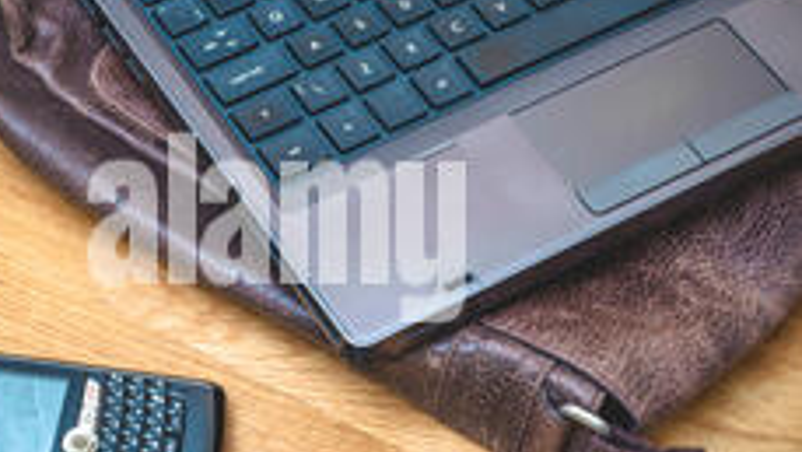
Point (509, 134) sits 83.3 cm from the camera.
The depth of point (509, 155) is 83.0 cm.
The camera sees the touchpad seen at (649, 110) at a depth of 84.1 cm.
